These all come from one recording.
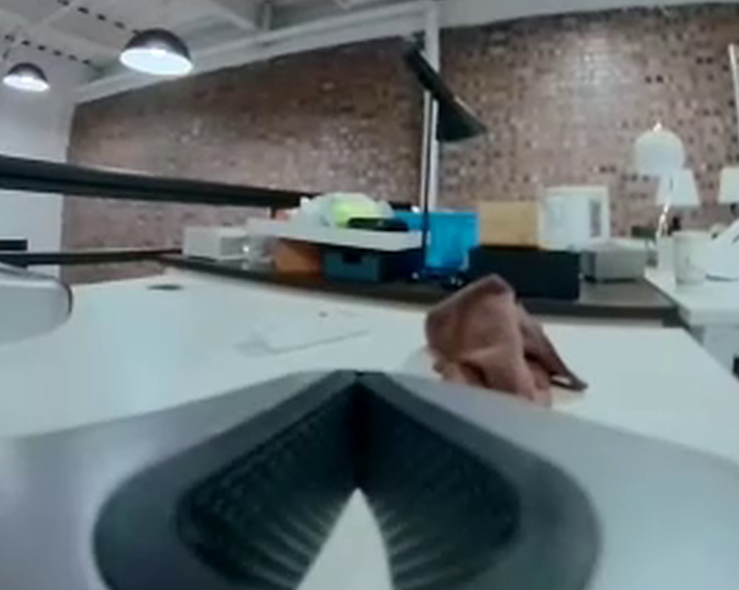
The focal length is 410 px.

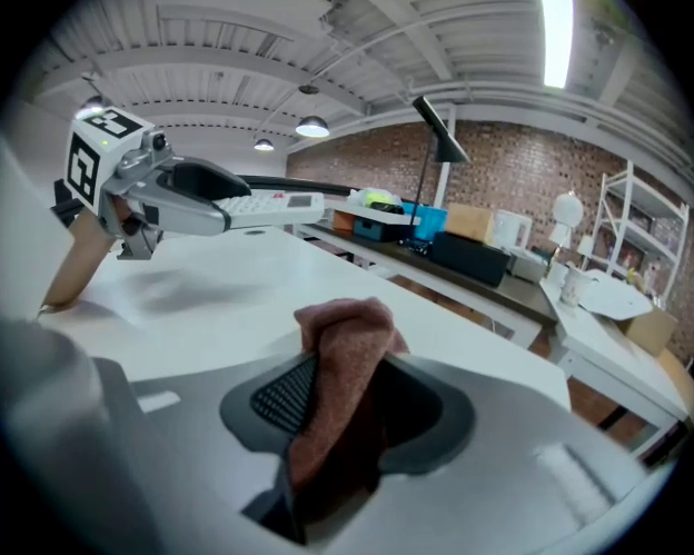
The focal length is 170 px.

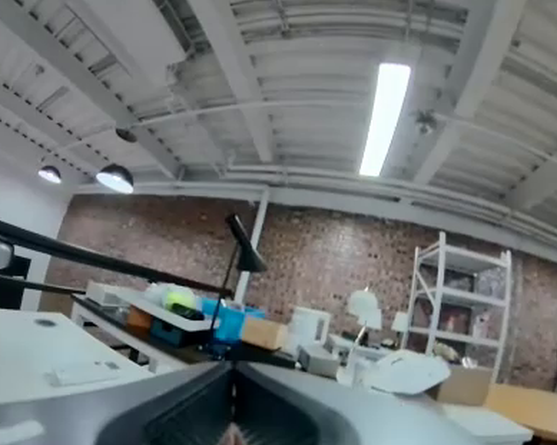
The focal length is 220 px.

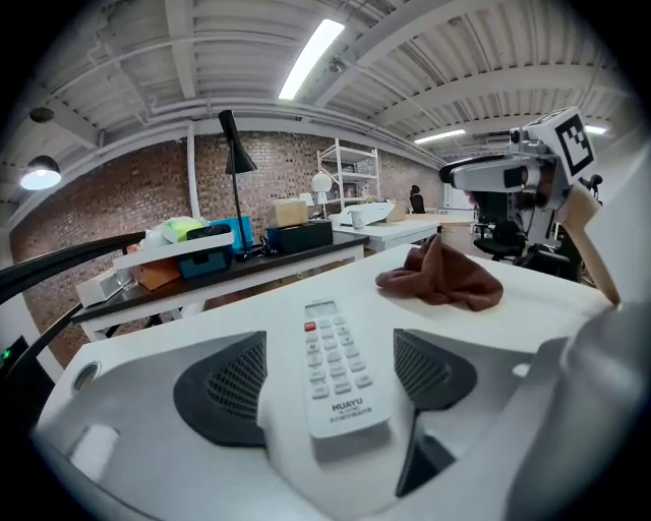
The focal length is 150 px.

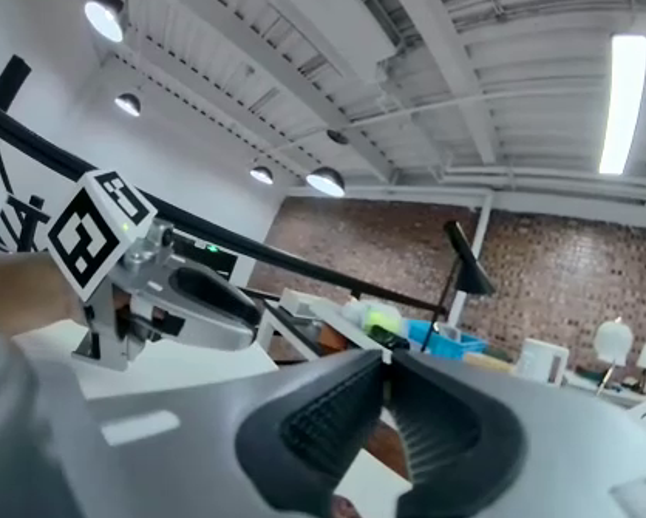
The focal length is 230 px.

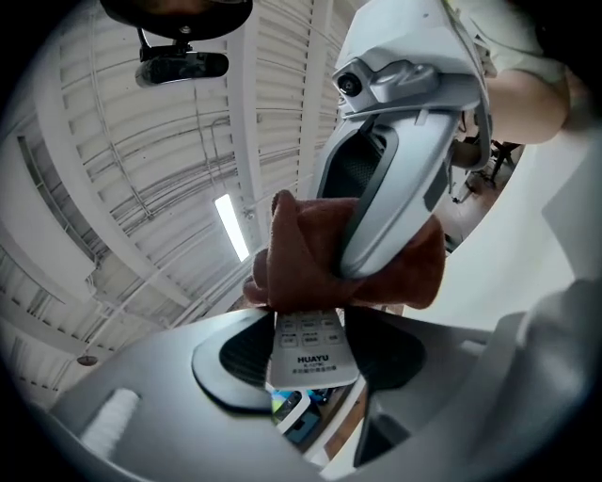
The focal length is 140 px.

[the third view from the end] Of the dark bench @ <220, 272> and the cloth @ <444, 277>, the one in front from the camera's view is the cloth.
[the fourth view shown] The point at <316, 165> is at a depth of 103.2 inches.
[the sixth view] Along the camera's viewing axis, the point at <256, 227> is 103.6 inches out.
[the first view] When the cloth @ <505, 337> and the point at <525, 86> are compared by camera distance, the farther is the point at <525, 86>.
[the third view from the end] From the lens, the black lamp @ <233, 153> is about 16.8 inches away.
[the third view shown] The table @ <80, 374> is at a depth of 8.5 inches.
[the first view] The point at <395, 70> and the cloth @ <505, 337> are 123.7 inches apart.
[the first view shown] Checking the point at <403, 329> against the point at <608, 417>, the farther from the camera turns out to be the point at <403, 329>.
